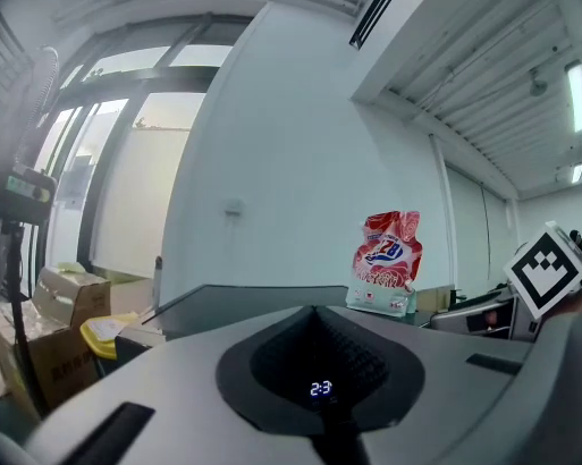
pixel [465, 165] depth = 174.8 centimeters
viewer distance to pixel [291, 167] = 108.4 centimeters
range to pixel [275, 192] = 104.5 centimeters
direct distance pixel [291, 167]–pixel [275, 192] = 20.8 centimeters
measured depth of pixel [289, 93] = 115.5 centimeters
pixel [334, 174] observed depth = 114.3 centimeters
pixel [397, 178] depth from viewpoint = 127.8 centimeters
